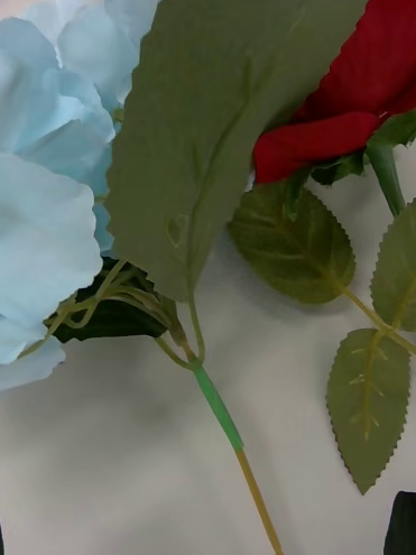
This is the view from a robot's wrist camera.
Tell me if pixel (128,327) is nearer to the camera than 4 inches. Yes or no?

No.

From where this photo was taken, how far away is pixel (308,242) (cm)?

Depth: 18.2 centimetres.

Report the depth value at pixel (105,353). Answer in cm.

Pixel (105,353) sits about 17.2 centimetres away.

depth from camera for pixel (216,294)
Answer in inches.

That's 7.1 inches.

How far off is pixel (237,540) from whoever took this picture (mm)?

155 millimetres or so.

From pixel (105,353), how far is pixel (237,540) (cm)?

Straight line: 8.4 centimetres.

